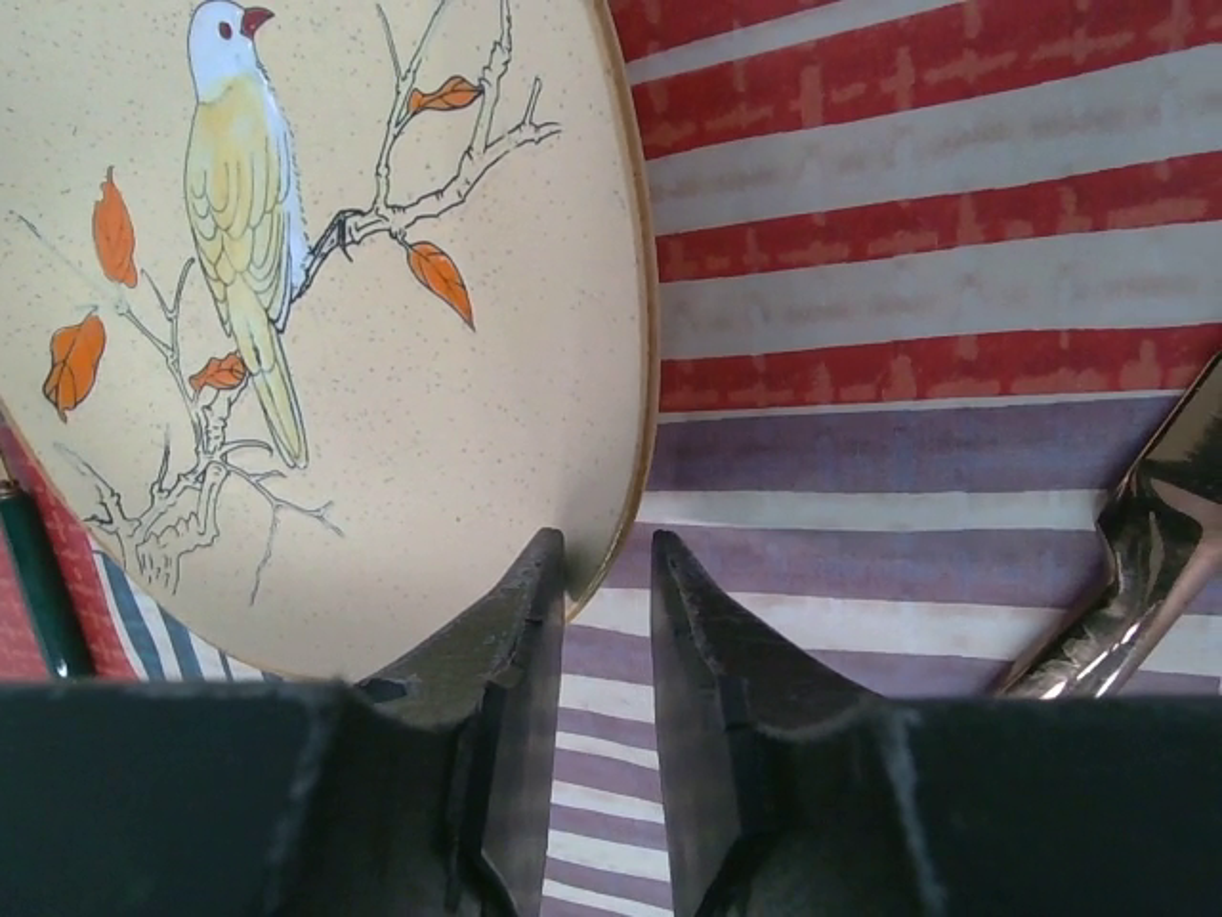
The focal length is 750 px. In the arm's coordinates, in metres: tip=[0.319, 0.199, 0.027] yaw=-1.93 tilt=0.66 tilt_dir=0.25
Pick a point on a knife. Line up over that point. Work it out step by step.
Knife: pixel (1159, 520)
Spot straight below the gripper: (607, 542)
Gap right in the image: about 0.093 m
Gap up in the image: about 0.016 m
Image right, in the arm's axes = (cos(yaw), sin(yaw)) = (cos(-1.93), sin(-1.93)) = (-0.352, -0.936)
Image up, in the arm's axes = (-sin(yaw), cos(yaw)) = (0.936, -0.352)
Move = gap right * image right + gap up * image up = 0.093 * (-0.352, -0.936) + 0.016 * (0.936, -0.352) = (-0.018, -0.093) m
New position = tip + move = (0.319, 0.199) + (-0.018, -0.093) = (0.301, 0.106) m
Distance to move = sqrt((-0.018)^2 + (-0.093)^2) = 0.095 m
Lined up before moving (within 0.02 m)? 0.095 >= 0.02, so no
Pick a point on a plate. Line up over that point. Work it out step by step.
Plate: pixel (329, 344)
Spot straight below the gripper: (607, 542)
Gap right in the image: about -0.075 m
Gap up in the image: about 0.032 m
Image right, in the arm's axes = (cos(yaw), sin(yaw)) = (cos(-1.93), sin(-1.93)) = (-0.352, -0.936)
Image up, in the arm's axes = (-sin(yaw), cos(yaw)) = (0.936, -0.352)
Move = gap right * image right + gap up * image up = -0.075 * (-0.352, -0.936) + 0.032 * (0.936, -0.352) = (0.056, 0.059) m
New position = tip + move = (0.319, 0.199) + (0.056, 0.059) = (0.375, 0.258) m
Distance to move = sqrt(0.056^2 + 0.059^2) = 0.081 m
Lined up before moving (within 0.02 m)? 0.081 >= 0.02, so no
